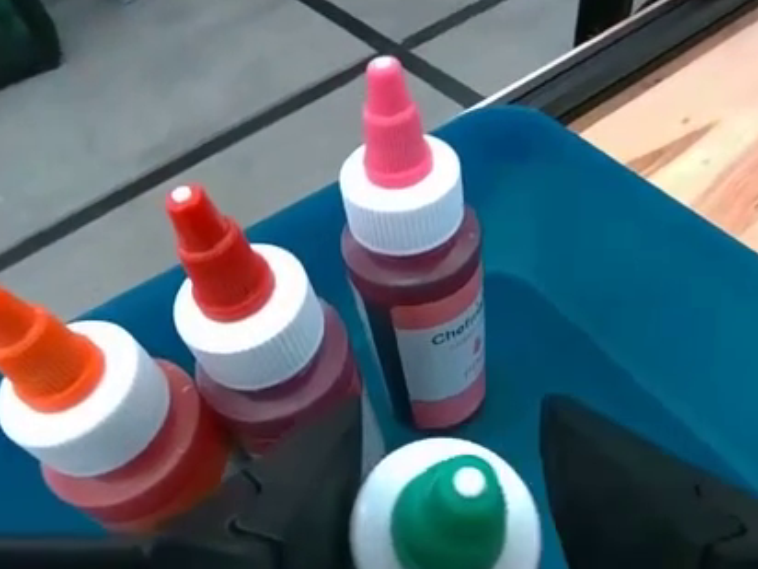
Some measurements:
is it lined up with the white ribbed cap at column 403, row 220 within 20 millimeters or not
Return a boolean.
False
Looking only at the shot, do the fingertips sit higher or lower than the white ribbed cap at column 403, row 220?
Lower.
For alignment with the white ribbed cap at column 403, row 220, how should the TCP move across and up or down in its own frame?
10 millimeters left, 32 millimeters up.
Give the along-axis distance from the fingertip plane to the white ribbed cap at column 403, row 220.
29 millimeters.
